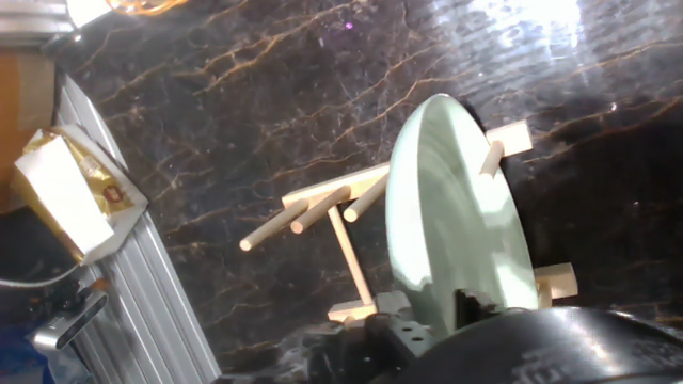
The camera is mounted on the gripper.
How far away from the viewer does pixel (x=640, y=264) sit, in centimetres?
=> 35.0 cm
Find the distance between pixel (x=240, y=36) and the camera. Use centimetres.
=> 41.3 cm
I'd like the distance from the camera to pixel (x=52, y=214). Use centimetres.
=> 46.6 cm
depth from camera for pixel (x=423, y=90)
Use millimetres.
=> 371 mm
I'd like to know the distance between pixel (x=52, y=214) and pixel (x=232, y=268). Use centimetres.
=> 17.7 cm
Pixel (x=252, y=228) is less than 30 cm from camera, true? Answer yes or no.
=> No
